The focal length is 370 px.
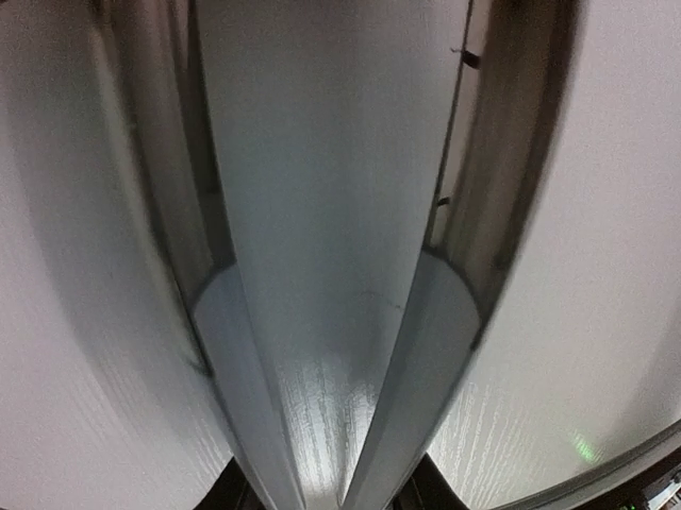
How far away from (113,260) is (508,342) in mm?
101

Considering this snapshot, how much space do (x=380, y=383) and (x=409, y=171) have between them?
0.181 ft

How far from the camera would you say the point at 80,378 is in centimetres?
8.3

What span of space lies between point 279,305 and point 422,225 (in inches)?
1.38

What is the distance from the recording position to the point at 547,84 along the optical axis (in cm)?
6.2

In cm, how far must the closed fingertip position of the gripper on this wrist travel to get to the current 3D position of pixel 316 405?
1.2

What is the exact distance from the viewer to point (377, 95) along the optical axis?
0.203 feet

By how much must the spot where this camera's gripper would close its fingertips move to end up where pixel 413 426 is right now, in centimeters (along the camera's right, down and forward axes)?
(2.5, 0.1, 0.9)

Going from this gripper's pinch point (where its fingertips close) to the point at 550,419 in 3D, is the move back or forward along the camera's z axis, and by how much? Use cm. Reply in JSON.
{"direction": "forward", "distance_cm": 2.1}

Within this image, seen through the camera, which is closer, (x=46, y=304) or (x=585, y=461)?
(x=46, y=304)

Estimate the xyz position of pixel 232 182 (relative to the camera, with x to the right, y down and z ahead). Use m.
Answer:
(-0.019, -0.014, 0.066)

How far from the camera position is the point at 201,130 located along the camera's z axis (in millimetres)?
61

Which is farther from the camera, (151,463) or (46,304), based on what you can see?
(151,463)

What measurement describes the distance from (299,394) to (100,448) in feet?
0.260

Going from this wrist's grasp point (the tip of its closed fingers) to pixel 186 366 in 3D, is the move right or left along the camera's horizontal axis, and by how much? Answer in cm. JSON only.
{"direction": "left", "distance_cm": 3.6}

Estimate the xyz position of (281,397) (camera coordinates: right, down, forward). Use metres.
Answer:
(-0.014, 0.038, 0.091)

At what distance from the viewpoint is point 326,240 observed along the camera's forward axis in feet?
0.240

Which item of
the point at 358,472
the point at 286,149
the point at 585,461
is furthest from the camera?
the point at 585,461

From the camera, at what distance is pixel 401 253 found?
0.250 ft

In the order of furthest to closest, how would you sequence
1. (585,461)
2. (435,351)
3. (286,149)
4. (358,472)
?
(585,461), (358,472), (435,351), (286,149)

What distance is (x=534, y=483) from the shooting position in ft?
0.464

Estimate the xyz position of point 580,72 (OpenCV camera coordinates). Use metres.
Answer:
(0.055, -0.041, 0.062)

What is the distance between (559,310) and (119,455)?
149mm

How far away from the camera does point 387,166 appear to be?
68mm

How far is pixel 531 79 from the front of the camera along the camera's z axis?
0.202 feet

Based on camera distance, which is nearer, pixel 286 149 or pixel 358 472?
pixel 286 149

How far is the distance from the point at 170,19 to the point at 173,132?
2.1cm
